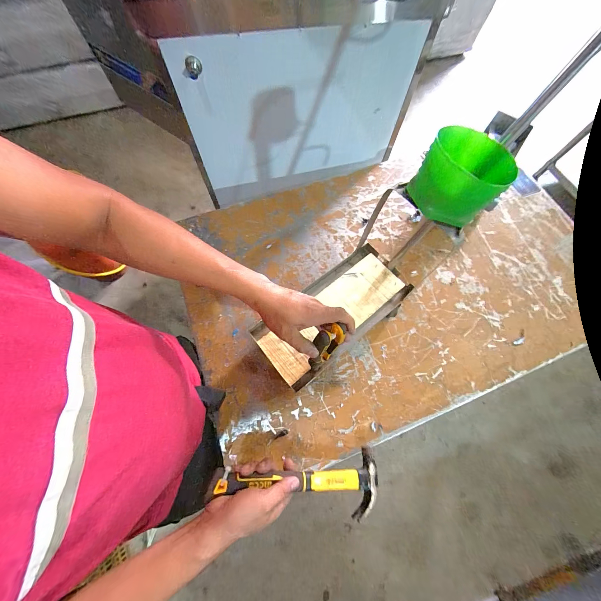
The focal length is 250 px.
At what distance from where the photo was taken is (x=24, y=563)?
0.185 metres

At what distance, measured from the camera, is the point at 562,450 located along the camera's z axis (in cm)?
125.7

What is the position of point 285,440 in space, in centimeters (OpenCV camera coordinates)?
(-3.4, 31.4, 56.8)

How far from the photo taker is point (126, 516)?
0.911 ft

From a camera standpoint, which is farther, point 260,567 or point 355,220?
point 260,567

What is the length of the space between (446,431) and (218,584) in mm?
1220

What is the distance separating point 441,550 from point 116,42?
2591 mm

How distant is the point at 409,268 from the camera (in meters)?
0.727

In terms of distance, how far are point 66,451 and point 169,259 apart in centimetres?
23.6

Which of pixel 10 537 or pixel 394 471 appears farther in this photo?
pixel 394 471

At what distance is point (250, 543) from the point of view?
1119 millimetres

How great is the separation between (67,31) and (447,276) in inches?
107.91

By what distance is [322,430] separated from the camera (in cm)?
57.9

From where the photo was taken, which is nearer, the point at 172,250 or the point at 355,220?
the point at 172,250

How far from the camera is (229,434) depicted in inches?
22.51

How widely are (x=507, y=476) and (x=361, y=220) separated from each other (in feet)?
4.835

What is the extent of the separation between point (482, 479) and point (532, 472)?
0.792 ft

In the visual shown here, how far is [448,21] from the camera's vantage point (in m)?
1.836

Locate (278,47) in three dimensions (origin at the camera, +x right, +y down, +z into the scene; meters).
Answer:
(-0.048, -0.554, 0.553)

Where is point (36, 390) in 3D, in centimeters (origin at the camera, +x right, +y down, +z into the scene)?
(-20.5, 7.0, 19.6)

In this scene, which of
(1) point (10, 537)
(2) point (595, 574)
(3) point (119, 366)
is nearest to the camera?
(1) point (10, 537)

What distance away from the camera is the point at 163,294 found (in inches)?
58.87

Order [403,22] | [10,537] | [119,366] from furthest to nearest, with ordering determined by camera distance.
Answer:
[403,22] → [119,366] → [10,537]
